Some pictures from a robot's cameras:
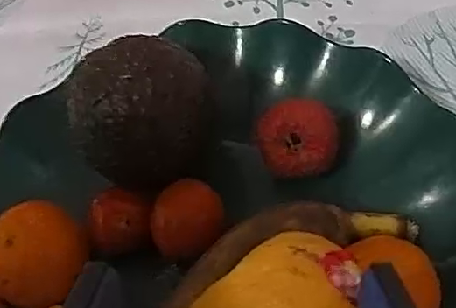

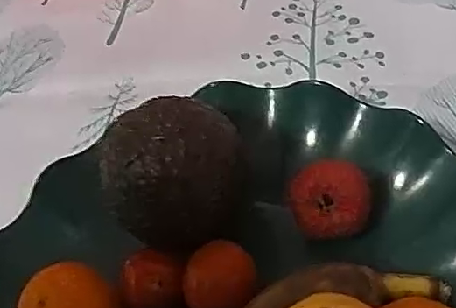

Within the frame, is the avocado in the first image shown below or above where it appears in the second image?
above
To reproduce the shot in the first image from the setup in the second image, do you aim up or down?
down
